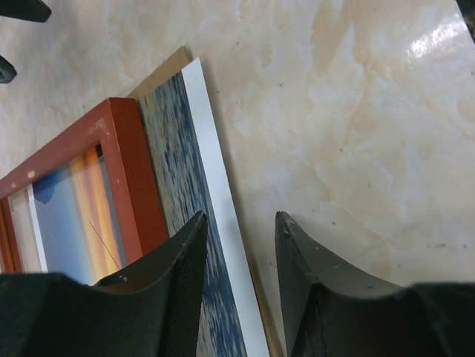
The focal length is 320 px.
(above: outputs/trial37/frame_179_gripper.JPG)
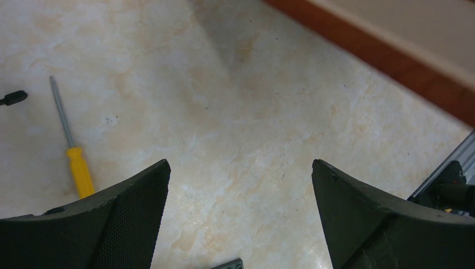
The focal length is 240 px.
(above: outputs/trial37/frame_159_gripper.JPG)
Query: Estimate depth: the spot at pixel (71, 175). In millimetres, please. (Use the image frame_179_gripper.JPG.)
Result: I'd say 287 millimetres.
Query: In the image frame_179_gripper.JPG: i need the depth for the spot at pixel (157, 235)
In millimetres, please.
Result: 199 millimetres, roughly.
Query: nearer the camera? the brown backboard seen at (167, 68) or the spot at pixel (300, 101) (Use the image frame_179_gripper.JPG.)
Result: The spot at pixel (300, 101) is in front.
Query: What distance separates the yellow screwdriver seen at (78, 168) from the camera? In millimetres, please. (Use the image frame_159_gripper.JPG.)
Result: 298 millimetres, roughly.
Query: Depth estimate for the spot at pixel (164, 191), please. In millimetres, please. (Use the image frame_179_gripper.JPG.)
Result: Roughly 205 millimetres from the viewpoint.
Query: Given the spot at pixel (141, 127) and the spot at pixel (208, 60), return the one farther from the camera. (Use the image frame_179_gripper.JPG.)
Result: It's the spot at pixel (141, 127).
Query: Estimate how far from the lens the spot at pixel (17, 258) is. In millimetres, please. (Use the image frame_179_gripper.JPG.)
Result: That's 413 millimetres.
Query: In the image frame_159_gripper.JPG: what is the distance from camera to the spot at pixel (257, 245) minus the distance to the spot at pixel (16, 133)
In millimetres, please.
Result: The spot at pixel (257, 245) sits 117 millimetres further back.
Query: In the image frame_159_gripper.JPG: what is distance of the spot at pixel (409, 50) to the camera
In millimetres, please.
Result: It's 141 millimetres away.
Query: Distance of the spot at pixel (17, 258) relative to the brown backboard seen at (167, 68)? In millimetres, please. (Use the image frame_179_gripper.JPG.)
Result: 367 millimetres or so.
